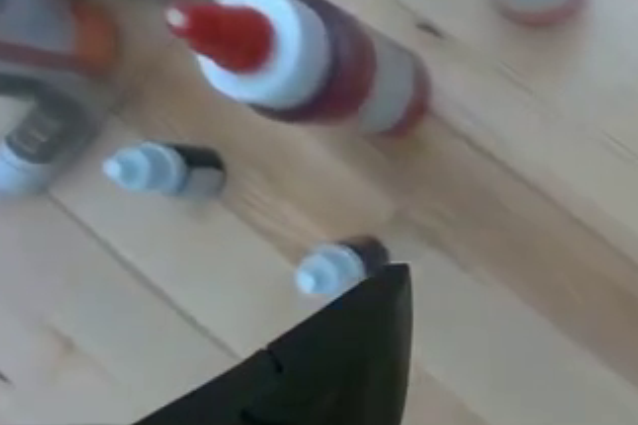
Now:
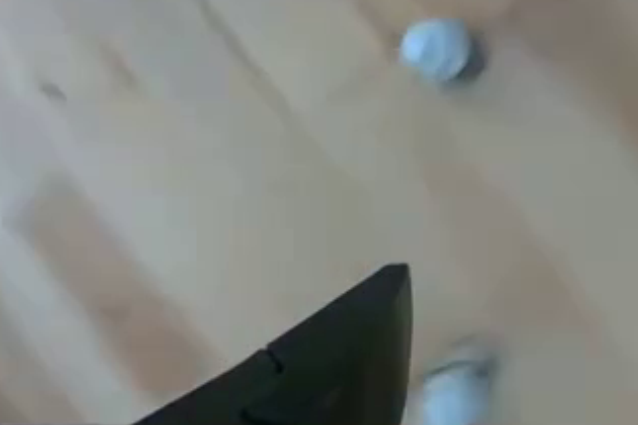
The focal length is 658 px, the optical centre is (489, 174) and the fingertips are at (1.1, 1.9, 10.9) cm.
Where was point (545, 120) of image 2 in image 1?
[451, 300]
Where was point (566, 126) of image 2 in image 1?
[470, 302]
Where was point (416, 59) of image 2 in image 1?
[312, 289]
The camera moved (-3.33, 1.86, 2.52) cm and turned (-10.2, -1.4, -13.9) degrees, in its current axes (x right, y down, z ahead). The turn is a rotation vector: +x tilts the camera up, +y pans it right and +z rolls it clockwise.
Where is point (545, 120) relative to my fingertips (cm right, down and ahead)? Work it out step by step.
Same point in image 1: (451, 300)
Lens distortion: small
Without the rotation = (451, 300) rotated by (10.2, 1.4, 13.9) degrees = (453, 172)
Parallax in x = 453 − 545 = -92 px
Pixels from centre = 453 − 489 = -36 px
Depth = (focal length × move right − pixels from centre × move ahead) ÷ parallax = (658 × (-3.33) − (-36) × 2.52) ÷ (-92) = (-2191.14 − (-90.72)) ÷ (-92) = -2100.42 ÷ (-92) = 22.8 cm
Right of the camera = (x − centre x) × depth ÷ focal length = (545 − 489) × 22.8 ÷ 658 = 1.9 cm
Down from the camera = (y − centre y) × depth ÷ focal length = (120 − 174) × 22.8 ÷ 658 = -1.9 cm
Offset = (right, down, depth) − fingertips = (1.9, -1.9, 22.8) − (1.1, 1.9, 10.9) = (0.8, -3.8, 11.9) cm
Is that point where the fingertips would close? no
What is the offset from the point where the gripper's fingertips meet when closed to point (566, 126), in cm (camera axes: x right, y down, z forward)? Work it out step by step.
Same point in image 1: (470, 302)
Lens distortion: small
Without the rotation = (470, 302) rotated by (10.2, 1.4, 13.9) degrees = (471, 178)
Parallax in x = 471 − 566 = -95 px
Pixels from centre = 471 − 489 = -18 px
Depth = (focal length × move right − pixels from centre × move ahead) ÷ parallax = (658 × (-3.33) − (-18) × 2.52) ÷ (-95) = (-2191.14 − (-45.36)) ÷ (-95) = -2145.78 ÷ (-95) = 22.6 cm
Right of the camera = (x − centre x) × depth ÷ focal length = (566 − 489) × 22.6 ÷ 658 = 2.6 cm
Down from the camera = (y − centre y) × depth ÷ focal length = (126 − 174) × 22.6 ÷ 658 = -1.6 cm
Offset = (right, down, depth) − fingertips = (2.6, -1.6, 22.6) − (1.1, 1.9, 10.9) = (1.5, -3.5, 11.7) cm
Is that point where the fingertips would close? no
